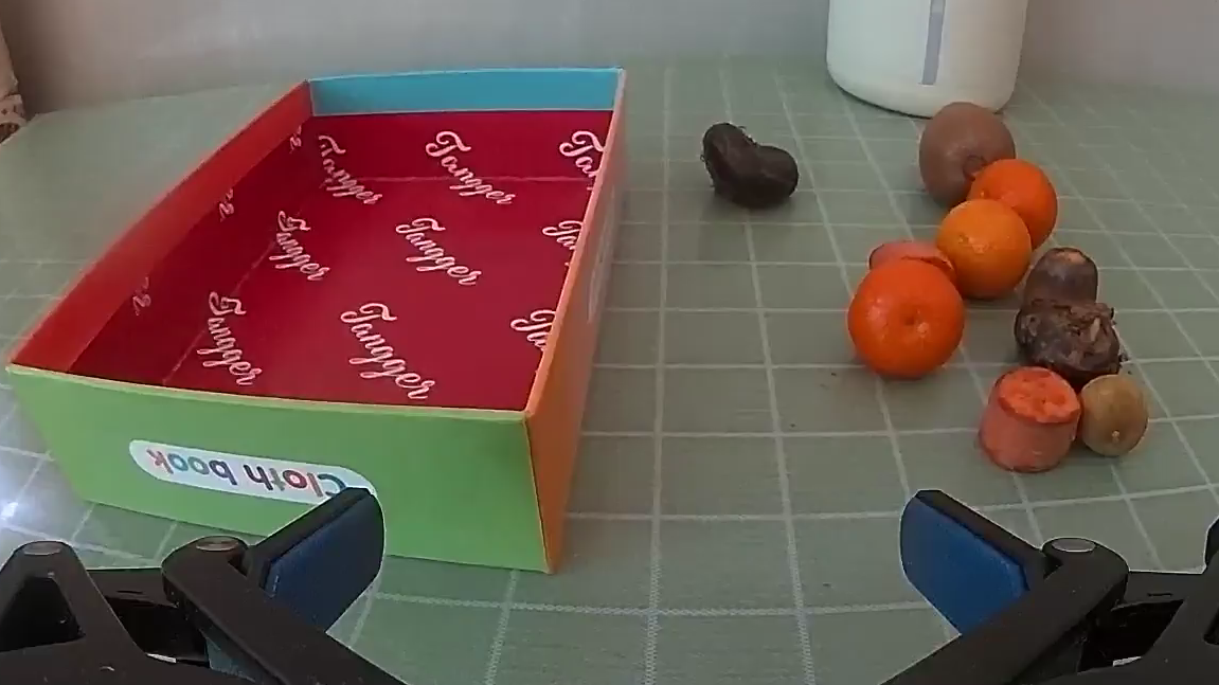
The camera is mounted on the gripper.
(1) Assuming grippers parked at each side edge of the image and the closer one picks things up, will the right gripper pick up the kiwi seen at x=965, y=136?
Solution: yes
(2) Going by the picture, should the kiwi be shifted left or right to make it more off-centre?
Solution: right
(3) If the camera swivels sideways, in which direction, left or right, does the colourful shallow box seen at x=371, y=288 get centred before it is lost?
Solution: left
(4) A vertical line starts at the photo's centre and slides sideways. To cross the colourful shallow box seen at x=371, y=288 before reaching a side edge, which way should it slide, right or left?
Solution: left
